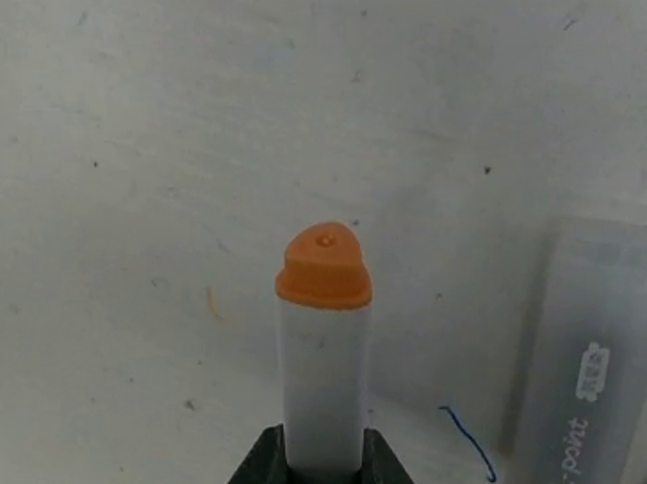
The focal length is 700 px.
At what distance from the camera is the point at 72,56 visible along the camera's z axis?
0.537ft

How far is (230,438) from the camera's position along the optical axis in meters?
0.19

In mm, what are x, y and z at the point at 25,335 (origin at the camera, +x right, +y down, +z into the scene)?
(-85, 27, 198)

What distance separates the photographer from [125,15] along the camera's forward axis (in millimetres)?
157

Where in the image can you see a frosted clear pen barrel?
(323, 363)

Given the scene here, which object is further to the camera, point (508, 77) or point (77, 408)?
point (77, 408)

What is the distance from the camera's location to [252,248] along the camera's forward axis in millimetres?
166

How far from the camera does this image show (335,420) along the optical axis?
0.348 ft

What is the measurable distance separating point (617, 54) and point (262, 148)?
73 mm

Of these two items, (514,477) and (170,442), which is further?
(170,442)

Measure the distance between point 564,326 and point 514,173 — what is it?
0.106 feet

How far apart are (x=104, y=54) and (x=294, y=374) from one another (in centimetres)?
9.7

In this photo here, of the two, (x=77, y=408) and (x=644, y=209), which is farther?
(x=77, y=408)

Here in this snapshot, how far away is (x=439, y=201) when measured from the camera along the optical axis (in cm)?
14.8

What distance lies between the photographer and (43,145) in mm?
174

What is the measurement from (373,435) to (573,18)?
8.5 cm

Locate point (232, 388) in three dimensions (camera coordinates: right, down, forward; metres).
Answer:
(-0.024, 0.039, 0.182)

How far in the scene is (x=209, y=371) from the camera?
18.2cm
